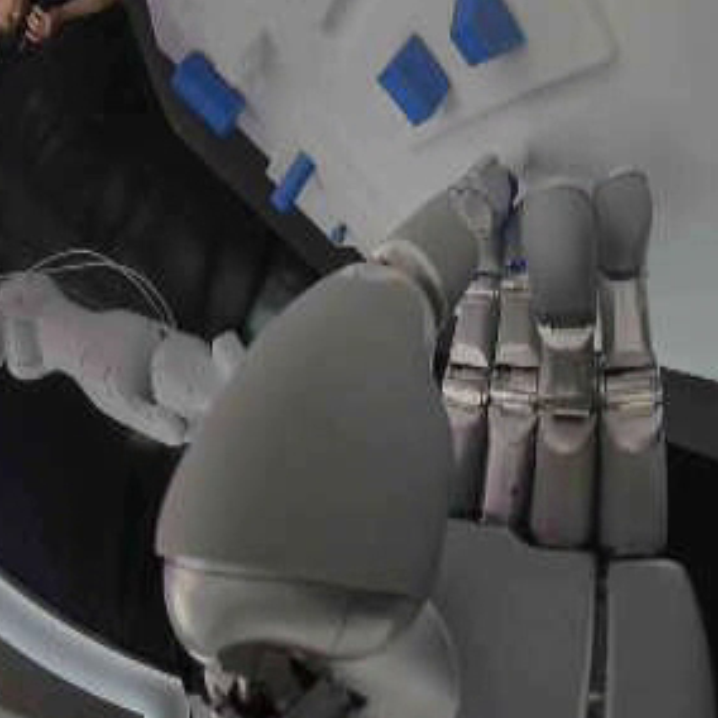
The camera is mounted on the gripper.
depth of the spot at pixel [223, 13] Approximately 154 mm.
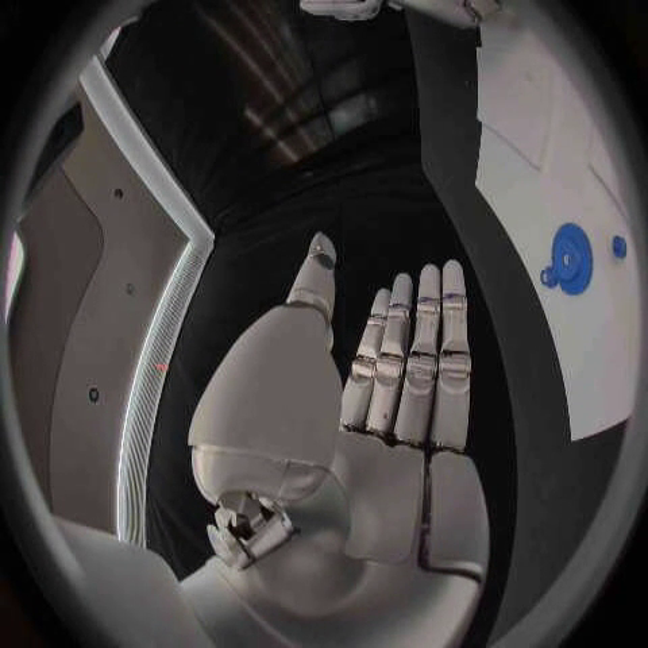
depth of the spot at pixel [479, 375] Approximately 480 mm.
